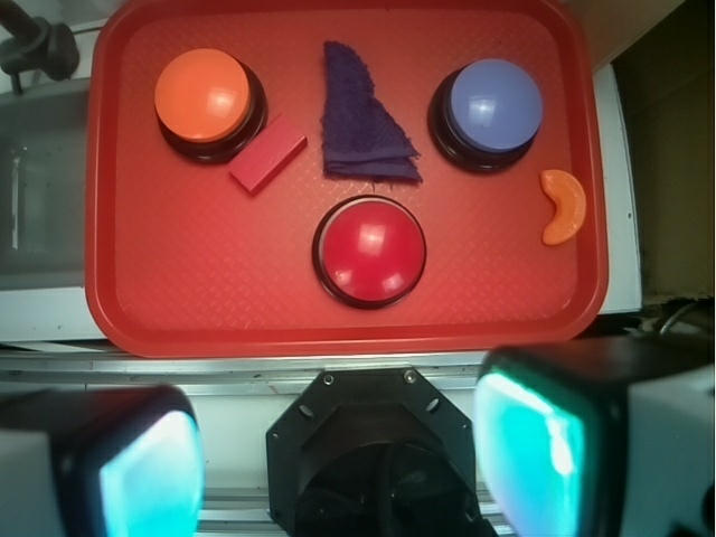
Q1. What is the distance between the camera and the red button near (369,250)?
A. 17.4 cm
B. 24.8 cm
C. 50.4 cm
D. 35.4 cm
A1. B

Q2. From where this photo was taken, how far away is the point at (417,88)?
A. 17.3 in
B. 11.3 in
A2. B

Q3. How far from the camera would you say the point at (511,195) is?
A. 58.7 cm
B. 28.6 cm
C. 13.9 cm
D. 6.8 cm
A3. B

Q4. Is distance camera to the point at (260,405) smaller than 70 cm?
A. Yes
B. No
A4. A

